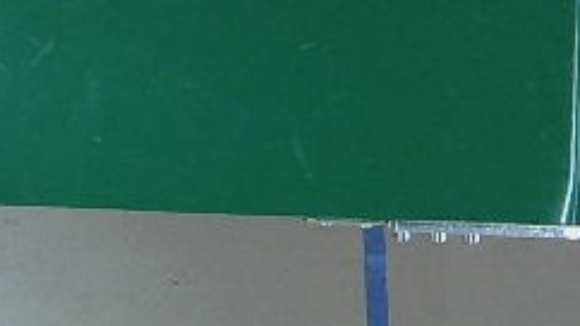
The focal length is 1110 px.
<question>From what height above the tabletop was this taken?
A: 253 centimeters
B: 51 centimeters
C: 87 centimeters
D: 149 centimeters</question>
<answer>B</answer>
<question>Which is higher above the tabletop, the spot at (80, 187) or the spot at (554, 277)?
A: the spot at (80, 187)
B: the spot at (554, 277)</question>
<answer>A</answer>
